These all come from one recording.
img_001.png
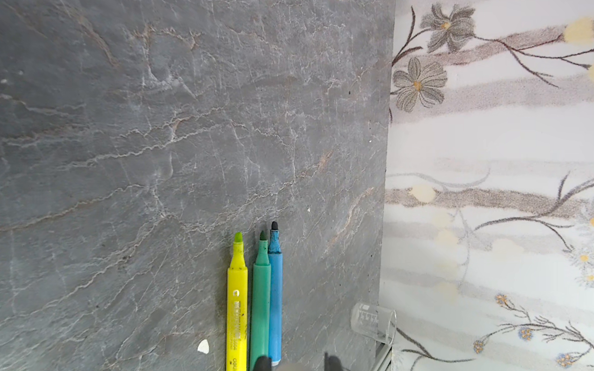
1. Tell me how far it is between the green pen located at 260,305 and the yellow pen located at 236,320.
It's about 2.8 centimetres.
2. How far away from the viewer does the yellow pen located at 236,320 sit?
Somewhere near 22.3 centimetres.
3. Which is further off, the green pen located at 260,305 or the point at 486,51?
The point at 486,51 is farther.
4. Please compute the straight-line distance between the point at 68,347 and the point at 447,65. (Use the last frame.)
66.2 centimetres or so.
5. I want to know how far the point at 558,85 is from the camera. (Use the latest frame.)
Somewhere near 50.0 centimetres.
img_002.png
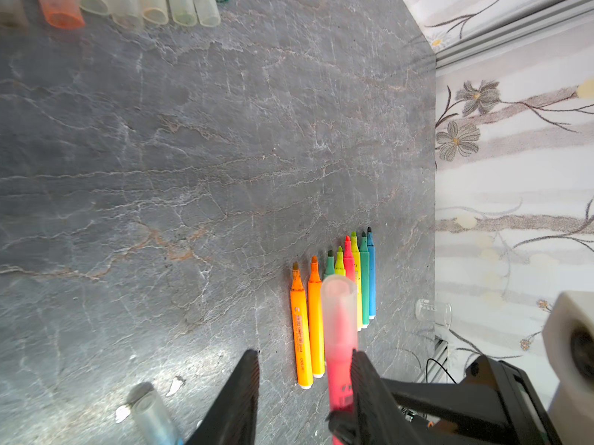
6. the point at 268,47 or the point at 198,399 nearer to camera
It's the point at 198,399.
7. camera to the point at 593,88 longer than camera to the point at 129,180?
yes
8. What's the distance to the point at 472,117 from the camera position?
It's 62.7 centimetres away.
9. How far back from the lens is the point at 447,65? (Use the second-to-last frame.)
58.8 centimetres or so.
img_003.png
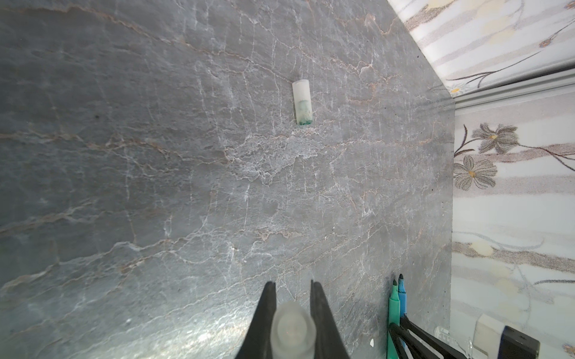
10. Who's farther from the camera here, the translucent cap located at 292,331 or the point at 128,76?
The point at 128,76 is the more distant one.
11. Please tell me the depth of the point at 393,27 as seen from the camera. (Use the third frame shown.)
The point at 393,27 sits about 32.5 centimetres away.
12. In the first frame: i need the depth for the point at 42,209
Its depth is about 13.4 centimetres.
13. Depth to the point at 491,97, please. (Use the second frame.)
Its depth is about 59.7 centimetres.
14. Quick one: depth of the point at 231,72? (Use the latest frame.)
Somewhere near 14.8 centimetres.
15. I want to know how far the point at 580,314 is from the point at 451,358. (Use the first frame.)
About 22.9 centimetres apart.
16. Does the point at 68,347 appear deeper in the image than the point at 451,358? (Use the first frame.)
no
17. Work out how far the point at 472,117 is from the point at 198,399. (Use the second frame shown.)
Roughly 78.4 centimetres.
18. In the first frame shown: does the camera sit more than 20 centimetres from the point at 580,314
yes
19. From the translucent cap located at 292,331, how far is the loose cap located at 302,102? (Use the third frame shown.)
approx 15.8 centimetres
